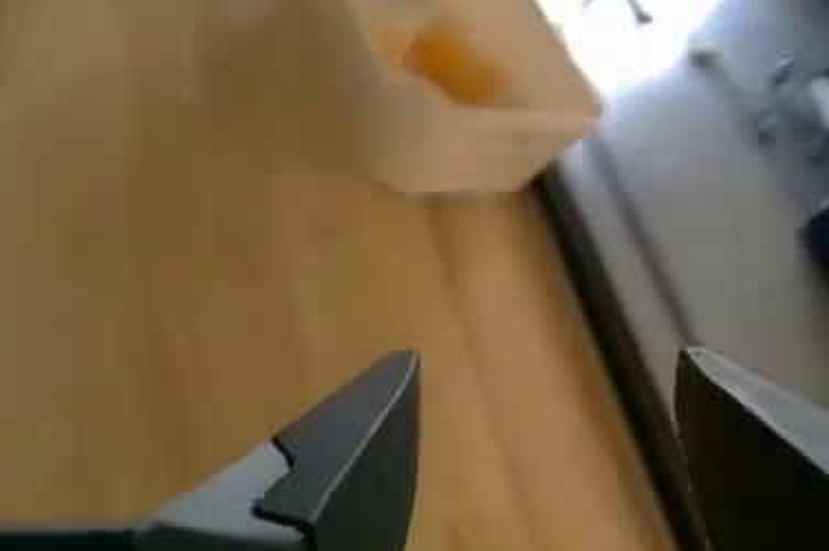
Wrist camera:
Question: If the gripper were to line up with the beige bin at (444, 146), would it shift left or right?
A: left
B: right
Answer: A

Question: What forward advance puts the fingertips level with the beige bin at (444, 146)?
A: 61.9 cm
B: 29.5 cm
C: 6.7 cm
D: 14.1 cm
Answer: B

